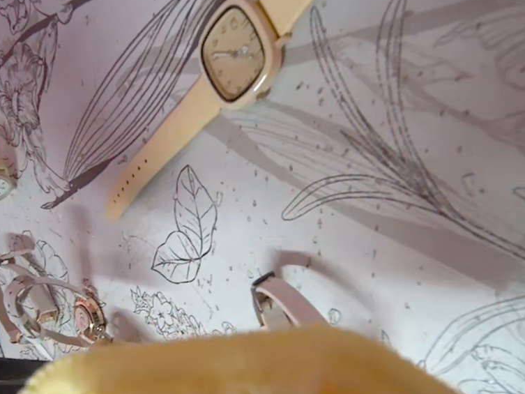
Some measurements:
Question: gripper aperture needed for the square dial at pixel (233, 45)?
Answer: 2.7 centimetres

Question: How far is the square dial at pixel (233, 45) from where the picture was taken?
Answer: 18.1 centimetres

